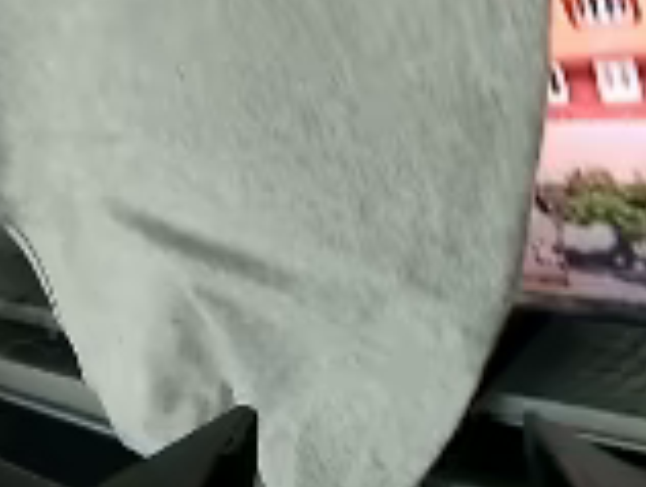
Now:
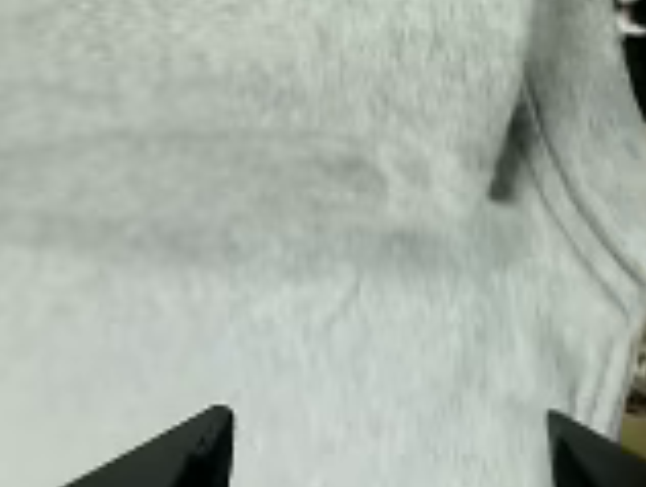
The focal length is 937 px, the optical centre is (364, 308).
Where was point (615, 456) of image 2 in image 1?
on the gripper
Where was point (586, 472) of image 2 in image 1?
on the gripper
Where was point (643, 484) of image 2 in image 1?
on the gripper
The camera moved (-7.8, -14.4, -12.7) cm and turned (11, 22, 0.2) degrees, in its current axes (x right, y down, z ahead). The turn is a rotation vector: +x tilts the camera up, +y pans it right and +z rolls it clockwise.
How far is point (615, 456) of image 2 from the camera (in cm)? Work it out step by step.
Match in image 1: it moves with the camera, so can't triangulate
Depth ≈ 15.6 cm
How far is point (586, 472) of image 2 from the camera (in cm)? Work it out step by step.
Match in image 1: it moves with the camera, so can't triangulate
Depth ≈ 15.5 cm
